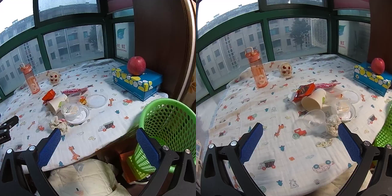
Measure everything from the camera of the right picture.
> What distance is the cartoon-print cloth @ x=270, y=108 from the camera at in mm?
377
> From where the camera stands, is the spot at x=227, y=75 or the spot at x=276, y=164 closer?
spot at x=276, y=164
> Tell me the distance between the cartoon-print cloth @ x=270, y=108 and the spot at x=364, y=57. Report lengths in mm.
1328
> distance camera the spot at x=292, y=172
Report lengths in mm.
184
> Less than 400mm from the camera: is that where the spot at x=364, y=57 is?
no
